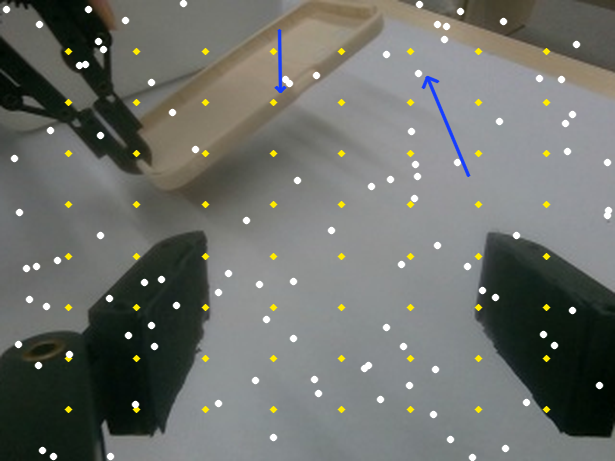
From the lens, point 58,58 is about 30 centimeters away.
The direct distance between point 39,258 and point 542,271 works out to 26 centimeters.
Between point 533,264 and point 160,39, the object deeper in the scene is point 160,39.
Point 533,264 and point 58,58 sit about 34 centimeters from each other.
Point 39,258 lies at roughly 24 centimeters from the camera.
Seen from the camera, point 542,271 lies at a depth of 8 centimeters.
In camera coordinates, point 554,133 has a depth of 31 centimeters.
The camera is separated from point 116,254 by 24 centimeters.
